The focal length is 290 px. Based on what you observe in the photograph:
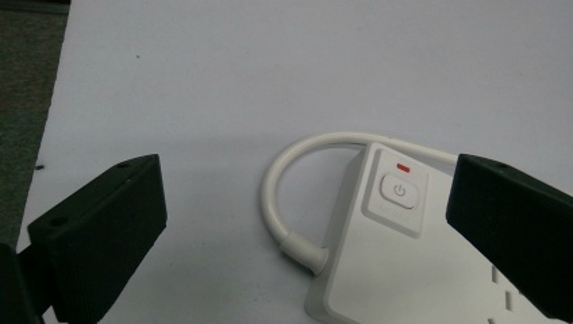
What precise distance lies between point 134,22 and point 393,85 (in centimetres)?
18.0

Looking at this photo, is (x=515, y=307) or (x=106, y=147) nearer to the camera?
(x=515, y=307)

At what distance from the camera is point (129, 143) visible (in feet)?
0.491

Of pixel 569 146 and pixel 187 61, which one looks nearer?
pixel 187 61

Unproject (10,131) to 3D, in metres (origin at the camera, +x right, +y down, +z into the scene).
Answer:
(-0.701, -0.078, 0.738)

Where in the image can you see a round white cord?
(269,195)

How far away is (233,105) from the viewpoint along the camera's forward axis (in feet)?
0.570

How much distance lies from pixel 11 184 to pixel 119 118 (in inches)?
30.16

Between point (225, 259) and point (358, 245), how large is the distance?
0.060 metres

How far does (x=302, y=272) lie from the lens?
5.46 inches

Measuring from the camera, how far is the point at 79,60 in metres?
0.166

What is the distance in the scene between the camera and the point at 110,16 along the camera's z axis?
185mm

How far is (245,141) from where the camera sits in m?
0.165

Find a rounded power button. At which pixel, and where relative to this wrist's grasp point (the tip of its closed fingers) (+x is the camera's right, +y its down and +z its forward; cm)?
[400, 189], offset (4.4, 0.5, 2.5)

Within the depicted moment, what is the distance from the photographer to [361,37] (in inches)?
9.02

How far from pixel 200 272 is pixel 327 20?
201 mm

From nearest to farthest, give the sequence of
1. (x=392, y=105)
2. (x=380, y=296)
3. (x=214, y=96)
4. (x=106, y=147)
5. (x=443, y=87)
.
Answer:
(x=380, y=296) < (x=106, y=147) < (x=214, y=96) < (x=392, y=105) < (x=443, y=87)

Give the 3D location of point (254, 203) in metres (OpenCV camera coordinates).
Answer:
(-0.016, 0.021, 0.149)

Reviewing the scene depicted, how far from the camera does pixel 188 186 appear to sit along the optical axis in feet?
0.479
